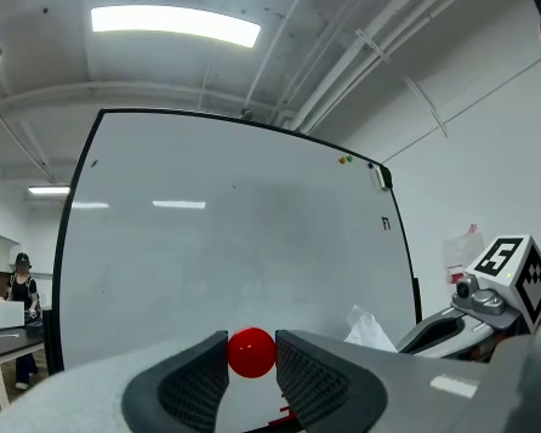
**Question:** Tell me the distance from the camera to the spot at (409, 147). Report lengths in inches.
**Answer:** 53.5 inches

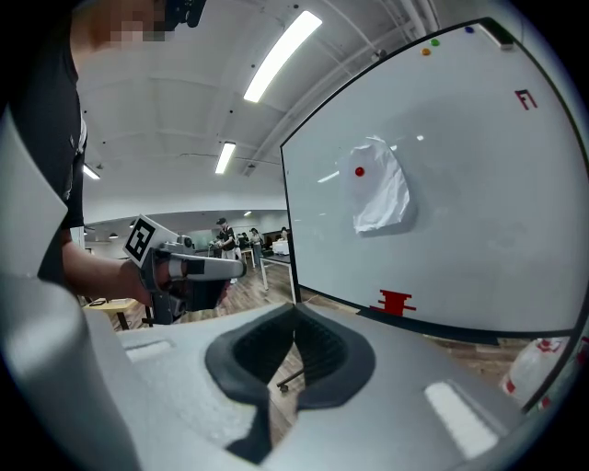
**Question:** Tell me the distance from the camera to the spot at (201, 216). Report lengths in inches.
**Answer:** 169.1 inches

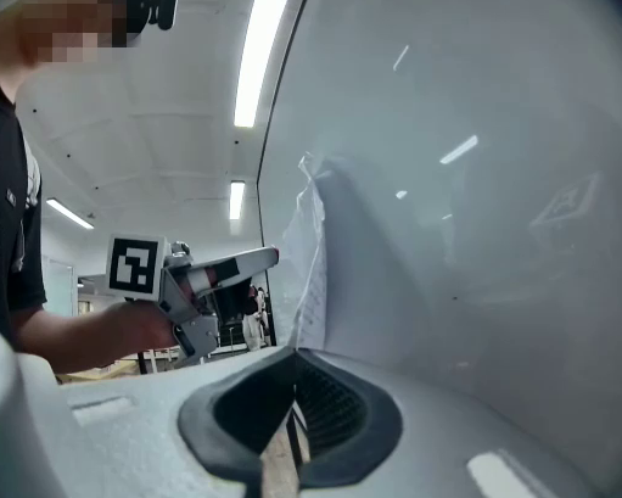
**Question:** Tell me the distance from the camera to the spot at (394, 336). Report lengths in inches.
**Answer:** 4.9 inches

